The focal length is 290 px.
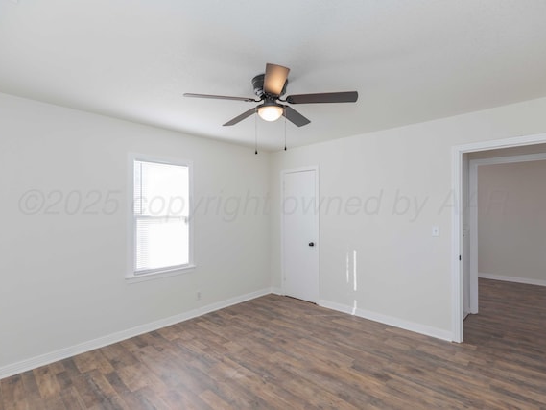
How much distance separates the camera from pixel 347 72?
222cm

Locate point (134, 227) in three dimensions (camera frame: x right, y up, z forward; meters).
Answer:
(-1.69, -0.27, 3.44)

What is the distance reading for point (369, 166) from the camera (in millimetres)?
4068

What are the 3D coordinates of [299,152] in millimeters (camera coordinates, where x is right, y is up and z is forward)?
(444, 887, 4844)

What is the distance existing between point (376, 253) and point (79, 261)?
363cm

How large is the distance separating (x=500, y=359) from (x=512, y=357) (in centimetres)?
16

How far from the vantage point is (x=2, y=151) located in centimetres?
255

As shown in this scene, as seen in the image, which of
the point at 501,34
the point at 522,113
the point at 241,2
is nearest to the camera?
the point at 241,2

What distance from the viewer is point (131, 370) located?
2.68 m

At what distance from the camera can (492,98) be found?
9.29 ft

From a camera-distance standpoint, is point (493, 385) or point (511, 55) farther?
point (493, 385)

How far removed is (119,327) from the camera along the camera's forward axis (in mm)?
3286

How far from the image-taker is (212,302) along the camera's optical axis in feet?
14.1

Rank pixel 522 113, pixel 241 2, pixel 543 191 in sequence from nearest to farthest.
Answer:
pixel 241 2, pixel 522 113, pixel 543 191

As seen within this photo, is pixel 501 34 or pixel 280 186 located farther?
pixel 280 186

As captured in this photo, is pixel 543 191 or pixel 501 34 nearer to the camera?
pixel 501 34

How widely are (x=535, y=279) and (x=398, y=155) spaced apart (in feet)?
15.5

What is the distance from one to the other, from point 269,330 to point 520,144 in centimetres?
340

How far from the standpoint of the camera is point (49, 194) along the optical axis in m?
2.82

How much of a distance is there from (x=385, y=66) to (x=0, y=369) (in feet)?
13.6

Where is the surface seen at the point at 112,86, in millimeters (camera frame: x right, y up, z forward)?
(-1384, 1017, 2425)

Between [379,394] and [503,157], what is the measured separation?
4.12 meters

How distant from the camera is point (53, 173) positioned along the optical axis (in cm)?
284
